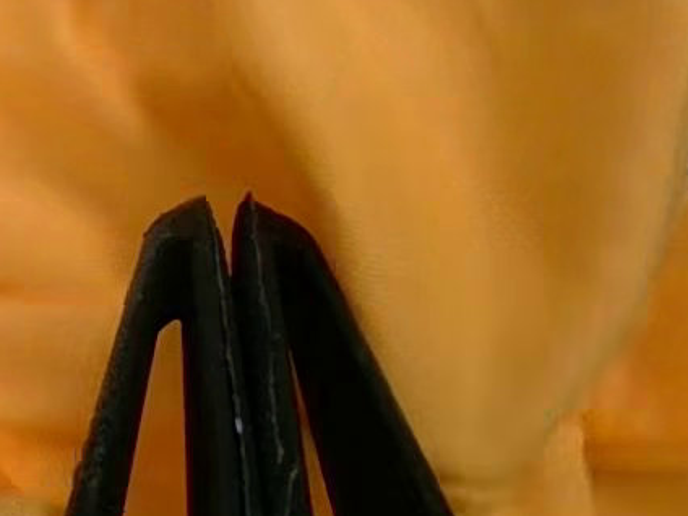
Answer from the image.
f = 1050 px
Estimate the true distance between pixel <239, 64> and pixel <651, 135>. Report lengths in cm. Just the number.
4.6
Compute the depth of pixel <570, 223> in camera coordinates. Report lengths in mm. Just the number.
125
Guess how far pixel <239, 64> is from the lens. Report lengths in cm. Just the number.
12.3
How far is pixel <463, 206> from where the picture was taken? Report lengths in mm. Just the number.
125
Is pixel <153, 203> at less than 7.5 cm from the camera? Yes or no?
no
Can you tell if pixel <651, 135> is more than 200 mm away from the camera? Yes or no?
no
